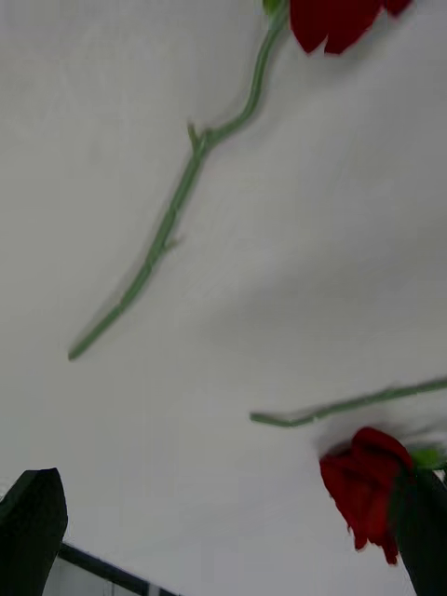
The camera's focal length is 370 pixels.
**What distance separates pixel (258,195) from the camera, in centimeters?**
19.2

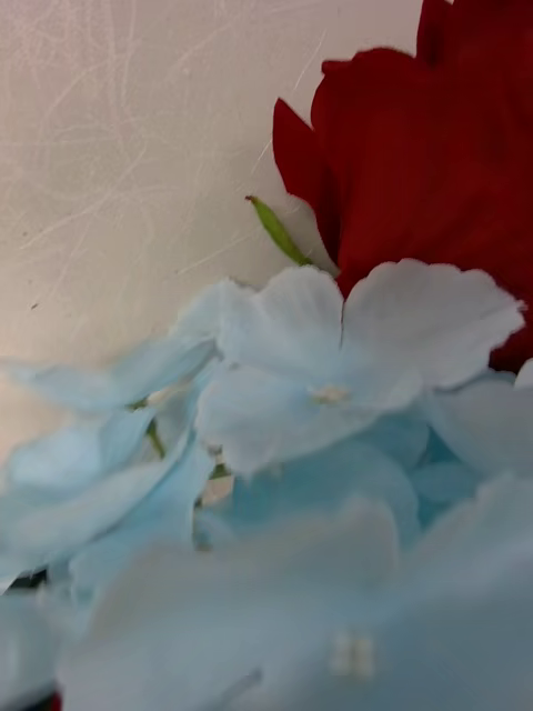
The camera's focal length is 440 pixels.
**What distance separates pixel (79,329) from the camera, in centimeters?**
12.4

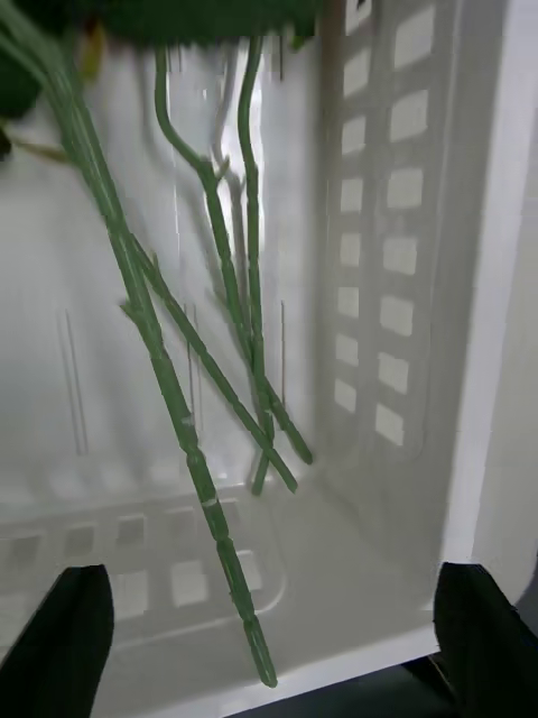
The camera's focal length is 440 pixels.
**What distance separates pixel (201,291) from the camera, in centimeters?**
22.0

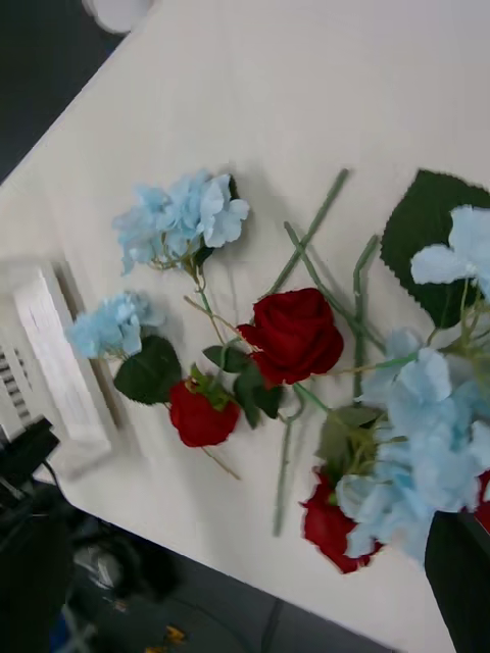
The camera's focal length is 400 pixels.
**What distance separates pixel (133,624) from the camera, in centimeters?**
333.3

